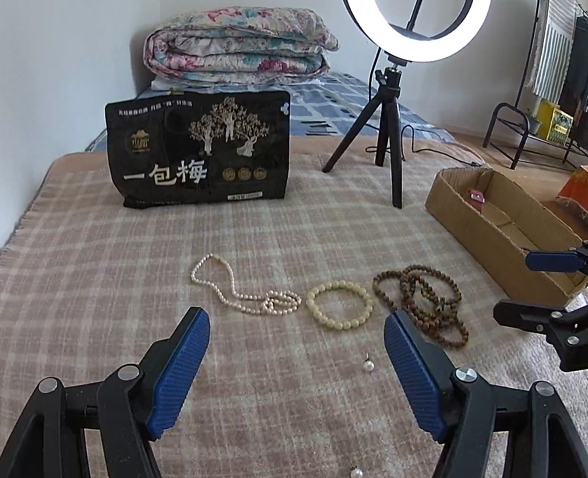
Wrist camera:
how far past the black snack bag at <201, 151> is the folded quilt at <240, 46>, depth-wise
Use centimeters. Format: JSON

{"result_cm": 57.9}

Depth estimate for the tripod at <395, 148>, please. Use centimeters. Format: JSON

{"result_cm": 40.5}

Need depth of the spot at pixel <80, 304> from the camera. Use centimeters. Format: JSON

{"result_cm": 23.9}

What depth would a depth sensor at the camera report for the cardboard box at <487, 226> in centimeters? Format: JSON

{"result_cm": 30.4}

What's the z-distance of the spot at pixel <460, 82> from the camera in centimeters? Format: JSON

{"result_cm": 164.7}

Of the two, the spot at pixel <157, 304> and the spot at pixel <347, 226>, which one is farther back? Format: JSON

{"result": "spot at pixel <347, 226>"}

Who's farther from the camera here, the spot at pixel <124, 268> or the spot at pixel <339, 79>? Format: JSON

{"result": "spot at pixel <339, 79>"}

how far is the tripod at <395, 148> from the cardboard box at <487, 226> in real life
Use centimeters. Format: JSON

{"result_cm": 17.6}

